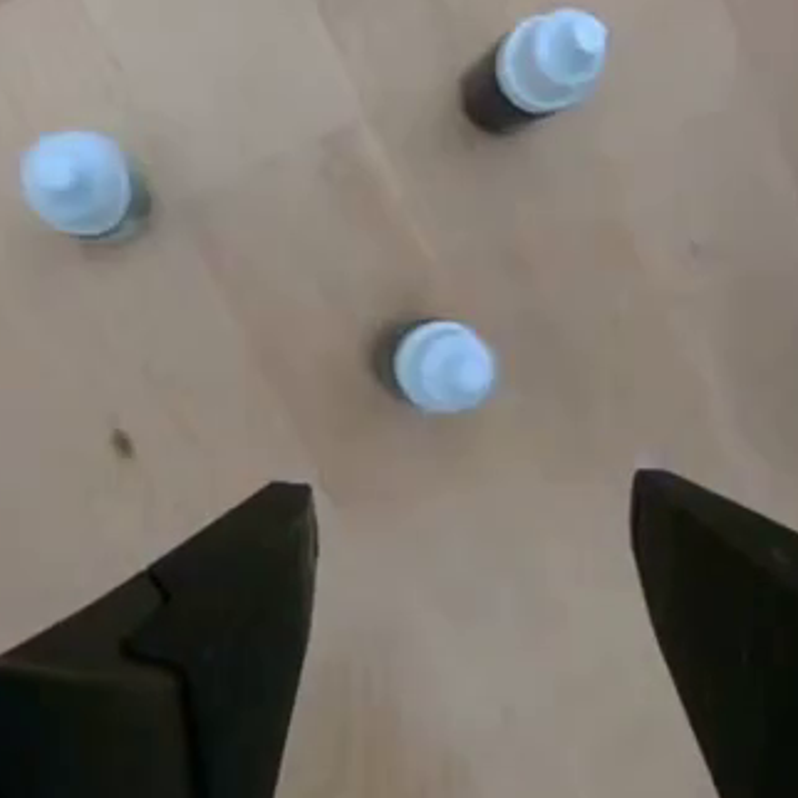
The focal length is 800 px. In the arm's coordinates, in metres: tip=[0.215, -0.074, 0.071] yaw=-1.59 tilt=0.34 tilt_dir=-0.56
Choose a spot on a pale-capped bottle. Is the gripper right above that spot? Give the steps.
Pale-capped bottle: pixel (447, 370)
Going straight down, the gripper lands at: (392, 423)
Error right in the image ≈ 0.005 m
Error up in the image ≈ 0.014 m
Image right, in the arm's axes = (cos(yaw), sin(yaw)) = (cos(-1.59), sin(-1.59)) = (-0.019, -1.000)
Image up, in the arm's axes = (-sin(yaw), cos(yaw)) = (1.000, -0.019)
Move = error right · image right + error up · image up = 0.005 · (-0.019, -1.000) + 0.014 · (1.000, -0.019) = (0.014, -0.005) m
New position = tip + move = (0.215, -0.074) + (0.014, -0.005) = (0.229, -0.079) m
Length of the move = √(0.014² + (-0.005)²) = 0.015 m
Lined up (within 0.02 m)? 0.015 < 0.02, so yes
